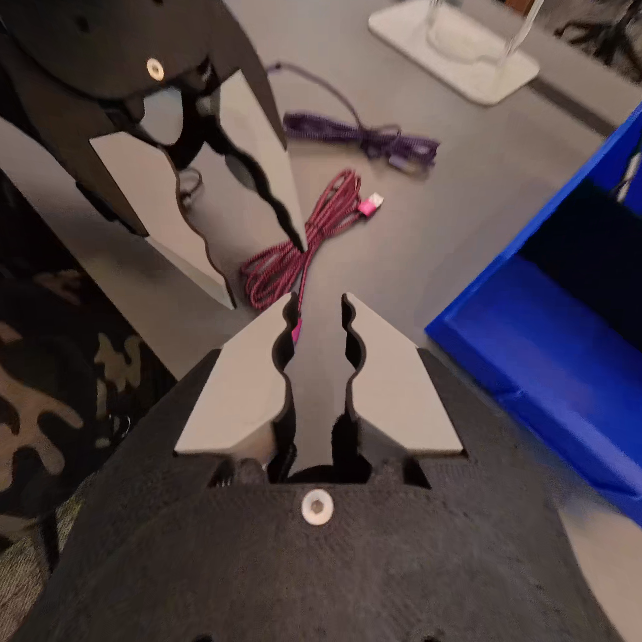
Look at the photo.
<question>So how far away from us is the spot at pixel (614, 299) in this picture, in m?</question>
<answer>about 0.224 m</answer>
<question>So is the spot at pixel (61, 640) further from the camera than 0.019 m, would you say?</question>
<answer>yep</answer>
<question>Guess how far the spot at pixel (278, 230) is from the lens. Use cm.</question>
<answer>about 24.1 cm</answer>
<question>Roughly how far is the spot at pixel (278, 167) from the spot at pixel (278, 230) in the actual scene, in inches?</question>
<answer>about 3.3 in</answer>
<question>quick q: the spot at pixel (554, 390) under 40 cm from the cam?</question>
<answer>yep</answer>
